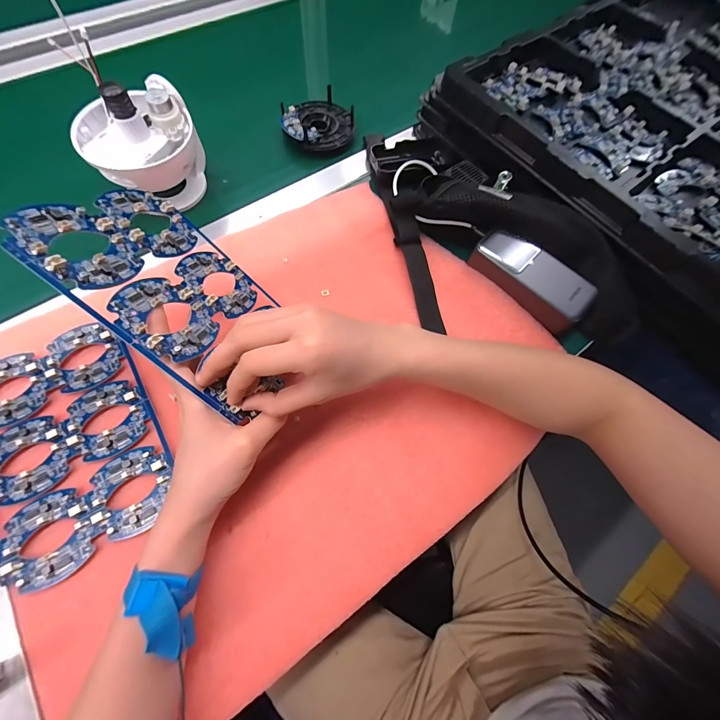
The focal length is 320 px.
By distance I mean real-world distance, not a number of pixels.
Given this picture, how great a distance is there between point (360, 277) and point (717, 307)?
35.2 centimetres

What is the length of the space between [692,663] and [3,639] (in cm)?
44.8

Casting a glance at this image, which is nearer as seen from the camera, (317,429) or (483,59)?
(317,429)

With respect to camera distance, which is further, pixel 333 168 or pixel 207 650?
pixel 333 168

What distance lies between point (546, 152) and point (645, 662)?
1.409 ft

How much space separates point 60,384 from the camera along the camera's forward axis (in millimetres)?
297

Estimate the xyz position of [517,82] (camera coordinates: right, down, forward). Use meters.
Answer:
(0.205, -0.360, 0.420)

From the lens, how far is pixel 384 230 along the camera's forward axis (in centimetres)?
40.1

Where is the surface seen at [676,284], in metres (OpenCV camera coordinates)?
(0.314, -0.075, 0.322)

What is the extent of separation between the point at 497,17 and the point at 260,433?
4.097ft

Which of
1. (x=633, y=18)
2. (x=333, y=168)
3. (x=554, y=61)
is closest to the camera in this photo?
(x=554, y=61)

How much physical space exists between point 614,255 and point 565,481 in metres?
0.340

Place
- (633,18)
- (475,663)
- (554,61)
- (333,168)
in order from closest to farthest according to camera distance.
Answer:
1. (475,663)
2. (554,61)
3. (633,18)
4. (333,168)

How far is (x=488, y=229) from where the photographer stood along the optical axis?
0.364m

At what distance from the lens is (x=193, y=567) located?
221 mm

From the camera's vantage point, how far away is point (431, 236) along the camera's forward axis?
40.1 cm

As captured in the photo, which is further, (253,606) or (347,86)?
(347,86)

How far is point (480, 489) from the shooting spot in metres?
0.302

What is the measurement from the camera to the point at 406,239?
37.4cm

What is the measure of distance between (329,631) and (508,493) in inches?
13.46

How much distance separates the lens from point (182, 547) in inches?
8.47

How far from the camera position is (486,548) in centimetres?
48.3

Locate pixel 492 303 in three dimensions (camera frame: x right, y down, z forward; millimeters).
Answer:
(148, -63, 362)
